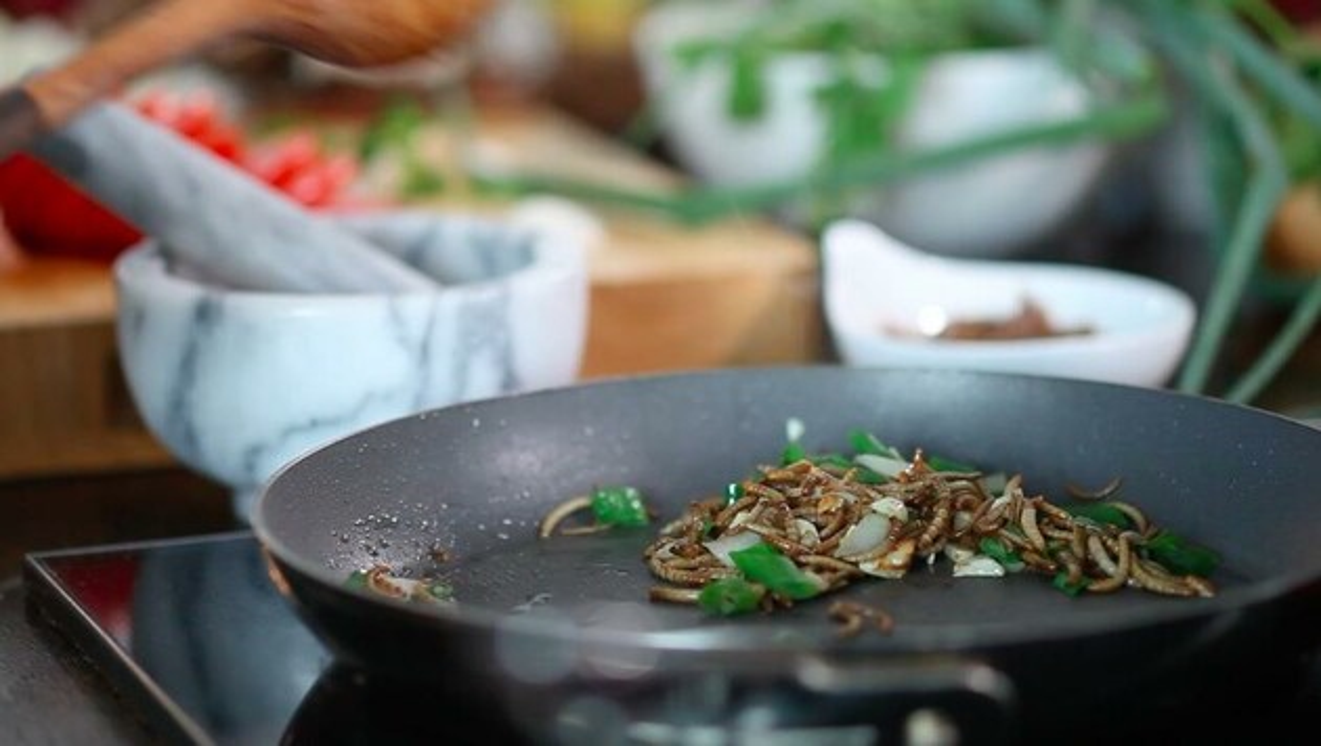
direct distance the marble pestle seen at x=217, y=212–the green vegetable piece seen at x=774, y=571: 237 millimetres.
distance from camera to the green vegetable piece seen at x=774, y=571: 761 millimetres.
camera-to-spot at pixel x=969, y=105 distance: 1185 millimetres.
